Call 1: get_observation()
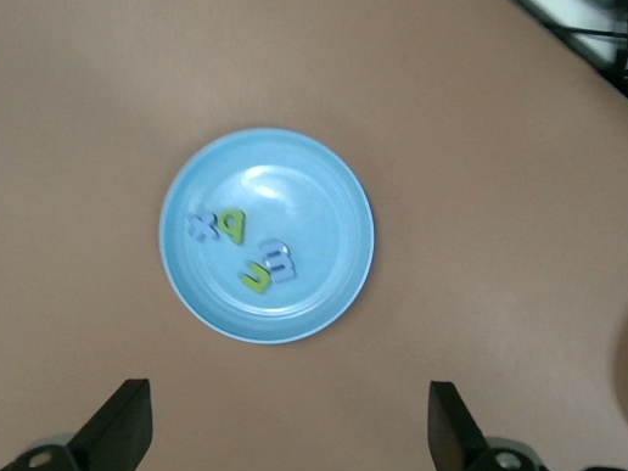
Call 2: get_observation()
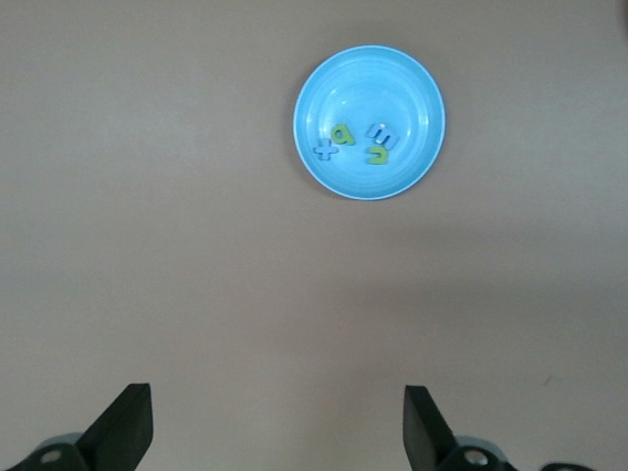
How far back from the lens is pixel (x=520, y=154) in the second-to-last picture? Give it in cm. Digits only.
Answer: 45.6
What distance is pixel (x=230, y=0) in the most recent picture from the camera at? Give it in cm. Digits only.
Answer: 57.7
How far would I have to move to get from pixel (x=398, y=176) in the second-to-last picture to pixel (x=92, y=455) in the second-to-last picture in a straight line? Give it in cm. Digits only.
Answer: 38.6
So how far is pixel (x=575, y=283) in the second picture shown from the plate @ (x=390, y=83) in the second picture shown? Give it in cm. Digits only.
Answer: 39.5
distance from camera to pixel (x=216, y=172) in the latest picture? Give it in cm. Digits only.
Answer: 61.0
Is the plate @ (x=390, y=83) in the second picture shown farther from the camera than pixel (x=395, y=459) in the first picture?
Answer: yes
